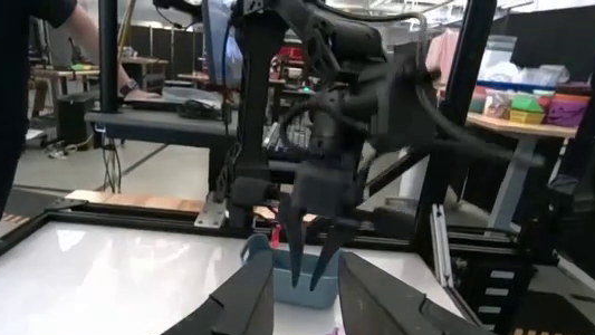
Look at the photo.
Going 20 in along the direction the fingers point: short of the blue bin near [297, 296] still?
no
